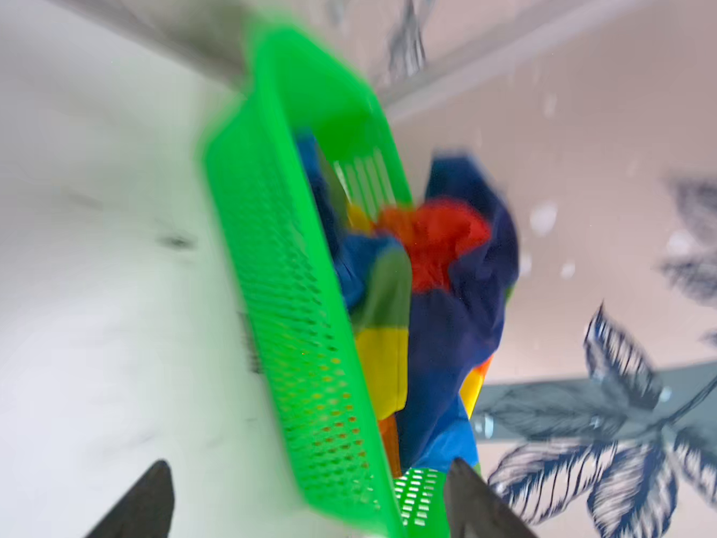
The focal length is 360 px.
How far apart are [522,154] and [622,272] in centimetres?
18.4

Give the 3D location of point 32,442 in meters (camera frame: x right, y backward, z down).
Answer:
(-0.138, -0.134, 0.069)

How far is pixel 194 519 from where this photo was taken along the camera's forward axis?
195 mm

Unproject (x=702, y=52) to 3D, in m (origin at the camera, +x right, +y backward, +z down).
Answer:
(0.372, -0.458, -0.223)

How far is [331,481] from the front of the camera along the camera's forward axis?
0.850ft

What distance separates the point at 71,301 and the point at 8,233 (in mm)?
39

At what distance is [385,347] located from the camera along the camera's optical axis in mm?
299

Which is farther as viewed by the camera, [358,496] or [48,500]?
[358,496]

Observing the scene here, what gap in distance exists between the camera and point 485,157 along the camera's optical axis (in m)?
0.546

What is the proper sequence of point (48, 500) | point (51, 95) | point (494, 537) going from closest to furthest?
point (494, 537) < point (48, 500) < point (51, 95)

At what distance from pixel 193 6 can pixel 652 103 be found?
1.684 ft

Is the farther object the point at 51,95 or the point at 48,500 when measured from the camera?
the point at 51,95

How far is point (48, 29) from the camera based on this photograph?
0.577 ft

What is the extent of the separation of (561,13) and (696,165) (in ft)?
0.740

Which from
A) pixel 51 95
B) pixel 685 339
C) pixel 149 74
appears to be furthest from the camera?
pixel 685 339

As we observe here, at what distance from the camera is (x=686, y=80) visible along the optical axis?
46.4 cm

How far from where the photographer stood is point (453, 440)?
34.5 centimetres

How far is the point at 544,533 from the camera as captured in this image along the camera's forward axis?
574 millimetres

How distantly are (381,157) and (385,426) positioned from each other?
265mm

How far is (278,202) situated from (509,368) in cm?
46.2

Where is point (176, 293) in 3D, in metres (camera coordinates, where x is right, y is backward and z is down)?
(-0.117, -0.218, 0.014)

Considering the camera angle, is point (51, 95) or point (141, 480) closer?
point (141, 480)

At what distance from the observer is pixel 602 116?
49.4 centimetres
